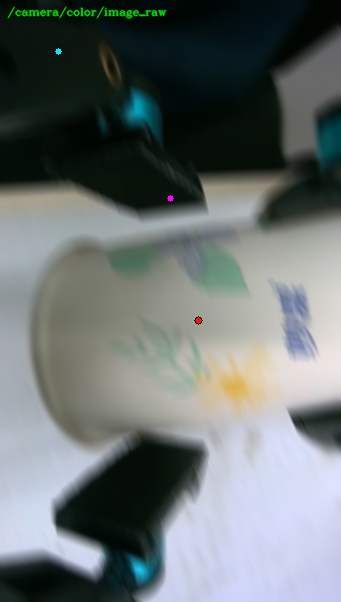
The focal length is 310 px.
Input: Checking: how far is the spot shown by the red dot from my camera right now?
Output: 9 centimetres
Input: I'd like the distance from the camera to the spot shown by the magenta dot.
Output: 10 centimetres
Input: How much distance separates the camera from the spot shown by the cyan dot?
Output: 5 centimetres
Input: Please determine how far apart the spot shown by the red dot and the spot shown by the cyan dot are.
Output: 7 centimetres
